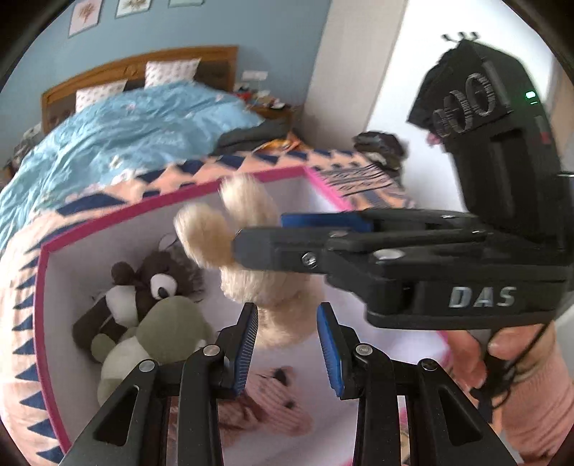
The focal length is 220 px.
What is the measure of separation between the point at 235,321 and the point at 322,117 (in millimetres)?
2215

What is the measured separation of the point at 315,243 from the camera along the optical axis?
72mm

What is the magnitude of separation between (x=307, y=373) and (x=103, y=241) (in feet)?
0.768

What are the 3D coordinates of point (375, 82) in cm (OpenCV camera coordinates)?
(68.2, -135.1, 126.5)

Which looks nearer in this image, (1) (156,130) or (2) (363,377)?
(2) (363,377)

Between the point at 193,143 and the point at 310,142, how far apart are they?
5.813 ft

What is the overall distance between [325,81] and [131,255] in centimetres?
226.8

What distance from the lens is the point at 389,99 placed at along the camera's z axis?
125.5cm

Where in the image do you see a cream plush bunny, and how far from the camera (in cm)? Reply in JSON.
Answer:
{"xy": [258, 287], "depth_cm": 11.2}

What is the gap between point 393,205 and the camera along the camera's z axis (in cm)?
42.1

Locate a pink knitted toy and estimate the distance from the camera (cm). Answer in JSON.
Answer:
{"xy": [266, 405], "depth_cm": 12.7}

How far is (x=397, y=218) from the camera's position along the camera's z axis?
0.115 metres

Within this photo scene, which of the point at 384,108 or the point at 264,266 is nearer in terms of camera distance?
the point at 264,266

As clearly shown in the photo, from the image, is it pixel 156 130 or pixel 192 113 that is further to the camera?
pixel 192 113

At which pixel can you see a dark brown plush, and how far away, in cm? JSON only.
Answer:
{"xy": [154, 280], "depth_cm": 16.8}

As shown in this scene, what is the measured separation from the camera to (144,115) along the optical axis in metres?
0.869

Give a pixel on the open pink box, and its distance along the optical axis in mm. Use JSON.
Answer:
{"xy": [126, 215], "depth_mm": 152}

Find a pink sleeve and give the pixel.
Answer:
(520,394)

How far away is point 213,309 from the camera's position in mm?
219

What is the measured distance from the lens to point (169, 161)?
1.769ft

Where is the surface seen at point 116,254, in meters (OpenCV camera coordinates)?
(-0.166, 0.001, 0.167)

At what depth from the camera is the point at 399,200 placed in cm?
44.1

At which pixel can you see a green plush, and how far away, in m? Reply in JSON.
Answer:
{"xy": [169, 323], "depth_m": 0.145}
